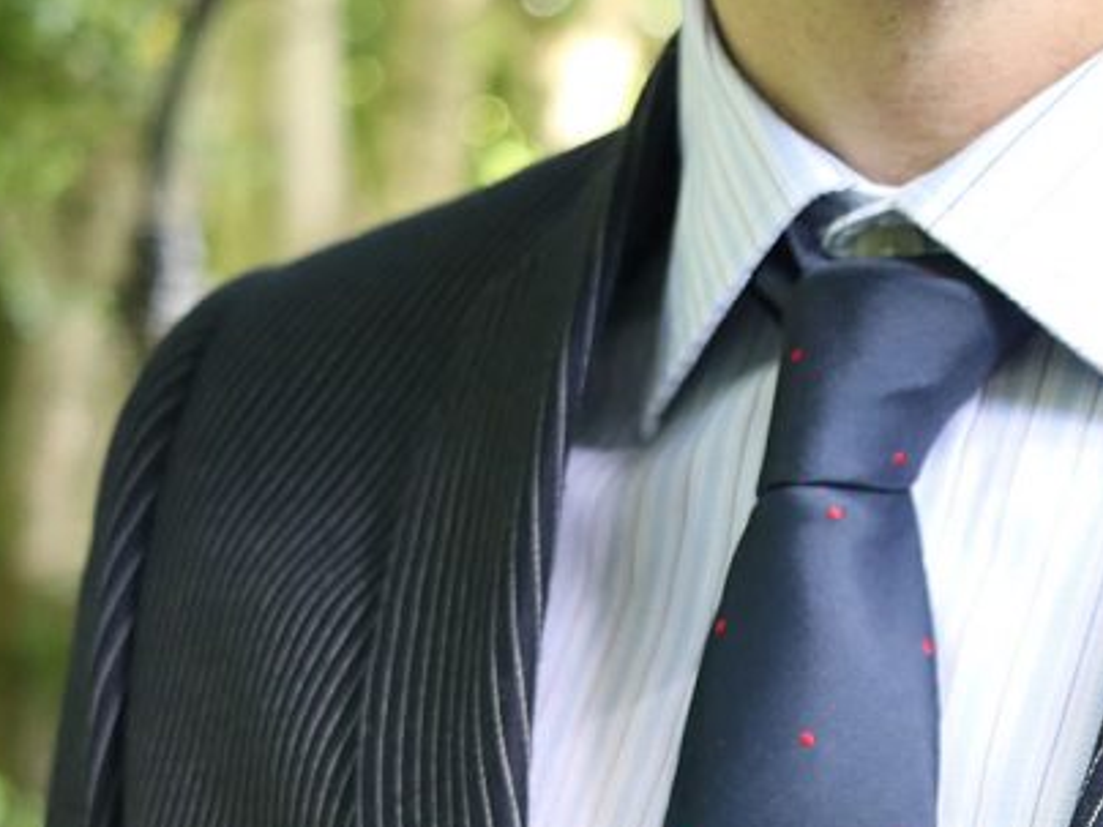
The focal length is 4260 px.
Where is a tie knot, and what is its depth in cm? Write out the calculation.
Position in the image: (872, 356)
Endpoints: (806, 484), (929, 252)
Apparent span = sqrt((929 - 806)**2 + (484 - 252)**2) = 263 px
True span ~ 4.1 cm
Depth = focal length * true span / apparent span = 4260 * 4.1 / 263 = 66.4 cm
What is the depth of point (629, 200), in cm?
73.8
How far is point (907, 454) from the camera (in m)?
0.668
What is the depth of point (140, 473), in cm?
78.6
